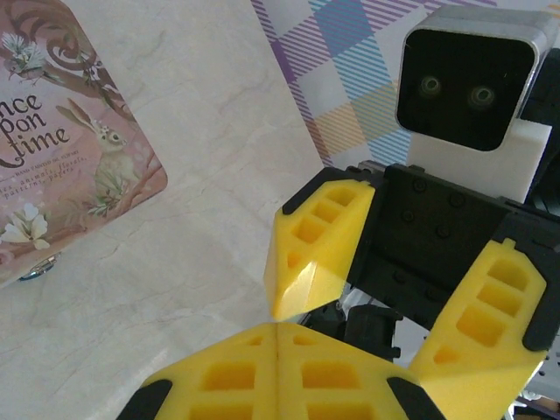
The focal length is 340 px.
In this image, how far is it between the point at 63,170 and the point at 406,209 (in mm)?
241

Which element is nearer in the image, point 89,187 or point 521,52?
point 521,52

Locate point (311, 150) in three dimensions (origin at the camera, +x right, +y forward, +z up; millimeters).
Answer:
(71, 673, 120)

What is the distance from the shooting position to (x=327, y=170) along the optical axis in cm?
15.3

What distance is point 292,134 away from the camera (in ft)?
2.091

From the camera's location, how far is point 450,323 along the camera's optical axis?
0.318 feet

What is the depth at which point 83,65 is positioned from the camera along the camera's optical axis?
0.281 metres

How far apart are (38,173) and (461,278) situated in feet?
0.892

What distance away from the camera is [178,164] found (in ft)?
1.424

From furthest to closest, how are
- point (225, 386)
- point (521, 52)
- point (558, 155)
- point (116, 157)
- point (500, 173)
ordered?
point (116, 157) → point (558, 155) → point (500, 173) → point (521, 52) → point (225, 386)

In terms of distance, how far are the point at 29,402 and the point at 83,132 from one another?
22.3 cm

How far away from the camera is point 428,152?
0.154m

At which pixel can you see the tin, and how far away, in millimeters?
(71, 149), 262 millimeters

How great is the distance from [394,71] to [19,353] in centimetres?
65.5

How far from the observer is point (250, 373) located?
0.070 m

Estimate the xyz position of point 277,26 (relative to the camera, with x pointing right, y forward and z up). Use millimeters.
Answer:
(6, 692, 374)

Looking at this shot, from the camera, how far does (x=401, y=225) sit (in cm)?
15.9

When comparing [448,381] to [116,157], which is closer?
[448,381]
